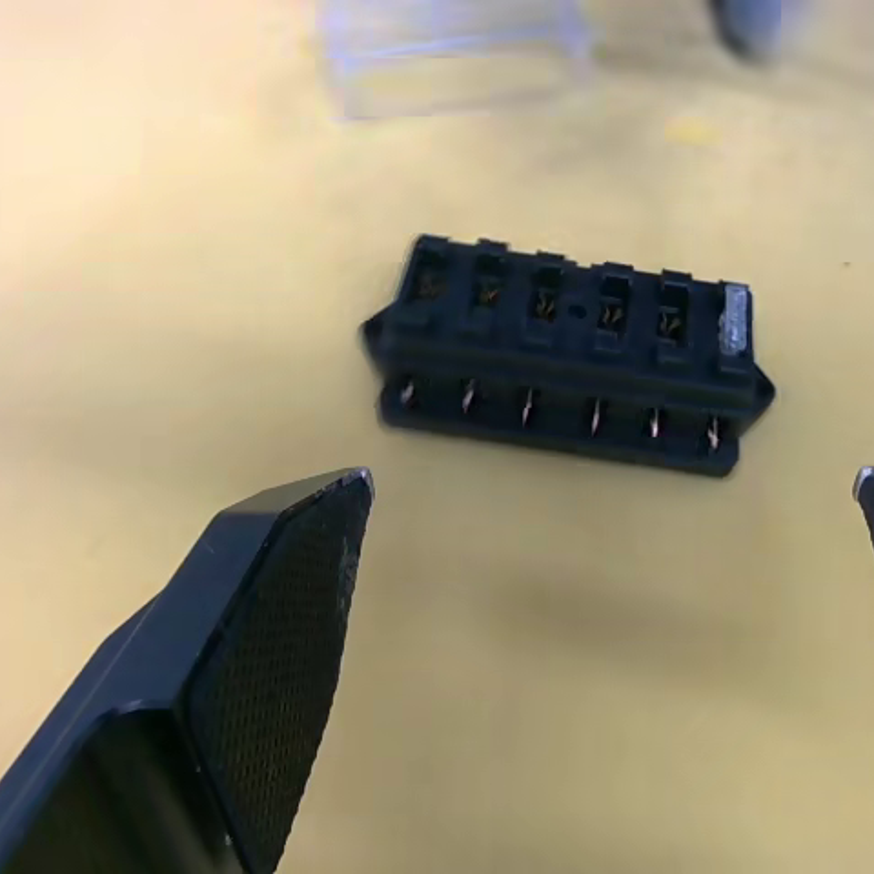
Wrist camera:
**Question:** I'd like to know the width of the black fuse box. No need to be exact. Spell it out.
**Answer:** five centimetres

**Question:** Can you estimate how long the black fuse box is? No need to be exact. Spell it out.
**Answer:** eleven centimetres

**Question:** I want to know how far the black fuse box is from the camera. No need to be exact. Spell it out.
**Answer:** sixteen centimetres

